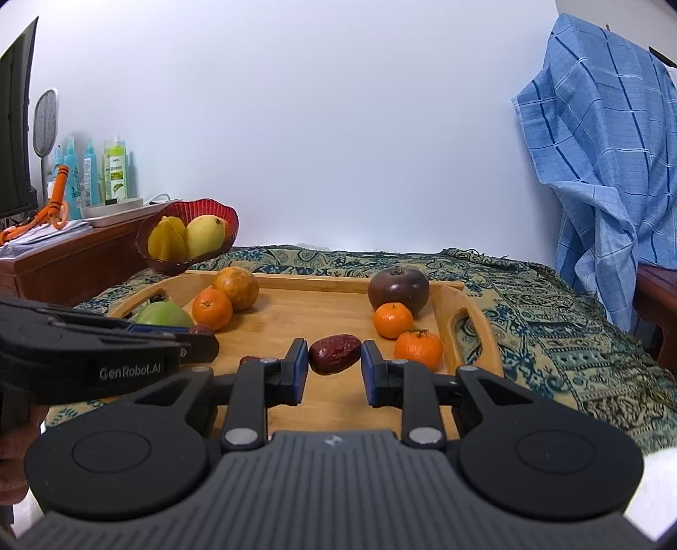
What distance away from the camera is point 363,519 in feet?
0.119

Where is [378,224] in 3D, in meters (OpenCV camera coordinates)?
(0.100, -0.107, 0.738)

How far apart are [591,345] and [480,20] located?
0.751 meters

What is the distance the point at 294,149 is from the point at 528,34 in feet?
2.264

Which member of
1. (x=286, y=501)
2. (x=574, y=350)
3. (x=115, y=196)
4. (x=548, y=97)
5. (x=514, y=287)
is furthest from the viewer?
(x=115, y=196)

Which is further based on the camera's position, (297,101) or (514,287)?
(297,101)

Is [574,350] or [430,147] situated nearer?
[574,350]

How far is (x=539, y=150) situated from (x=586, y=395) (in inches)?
22.75

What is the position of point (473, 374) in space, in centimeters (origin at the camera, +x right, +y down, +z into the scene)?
(4.1, 3.1, 8.5)

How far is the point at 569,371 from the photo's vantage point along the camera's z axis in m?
0.229

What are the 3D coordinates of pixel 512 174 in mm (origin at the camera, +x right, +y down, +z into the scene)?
(422, -228, 646)

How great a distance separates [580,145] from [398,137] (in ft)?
1.445

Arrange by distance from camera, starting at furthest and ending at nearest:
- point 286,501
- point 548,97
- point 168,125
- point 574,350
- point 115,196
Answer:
1. point 168,125
2. point 115,196
3. point 548,97
4. point 574,350
5. point 286,501

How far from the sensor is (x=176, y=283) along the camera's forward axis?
374 millimetres

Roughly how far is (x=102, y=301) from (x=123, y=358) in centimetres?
44.1

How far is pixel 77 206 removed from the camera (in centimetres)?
54.7

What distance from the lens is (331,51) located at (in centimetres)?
62.4

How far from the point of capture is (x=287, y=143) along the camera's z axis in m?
0.712

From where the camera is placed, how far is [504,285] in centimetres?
44.7

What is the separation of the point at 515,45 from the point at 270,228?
79.7 centimetres

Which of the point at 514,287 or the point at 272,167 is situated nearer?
the point at 514,287

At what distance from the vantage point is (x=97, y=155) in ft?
2.005

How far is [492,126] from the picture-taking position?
61.9 centimetres
